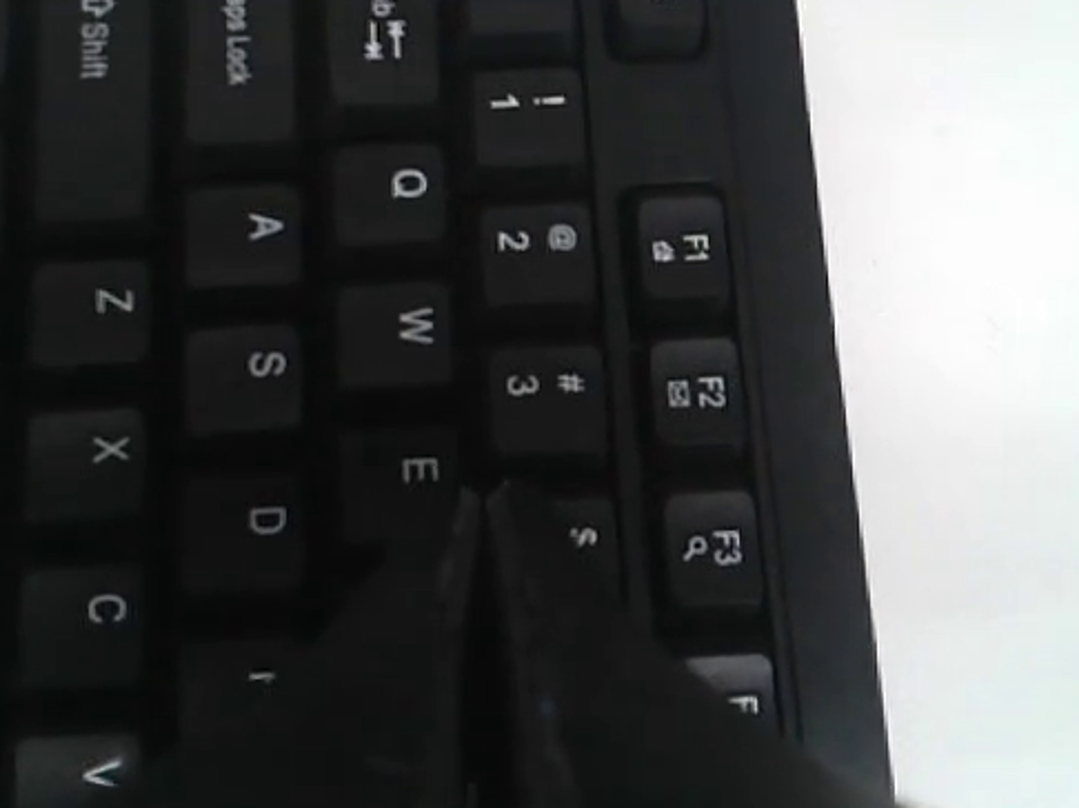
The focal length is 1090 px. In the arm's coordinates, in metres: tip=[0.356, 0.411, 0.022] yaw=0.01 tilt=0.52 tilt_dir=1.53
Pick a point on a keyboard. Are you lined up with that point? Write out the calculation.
Keyboard: at (249, 227)
Spot straight below the gripper: (474, 610)
Gap right in the image ≈ -0.030 m
Gap up in the image ≈ 0.047 m
Image right, in the arm's axes = (cos(yaw), sin(yaw)) = (cos(0.01), sin(0.01)) = (1.000, 0.010)
Image up, in the arm's axes = (-sin(yaw), cos(yaw)) = (-0.010, 1.000)
Move = gap right × image right + gap up × image up = -0.030 × (1.000, 0.010) + 0.047 × (-0.010, 1.000) = (-0.030, 0.047) m
New position = tip + move = (0.356, 0.411) + (-0.030, 0.047) = (0.326, 0.458) m
Length of the move = √((-0.030)² + 0.047²) = 0.056 m
Lined up (within 0.02 m)? 0.056 ≥ 0.02, so no
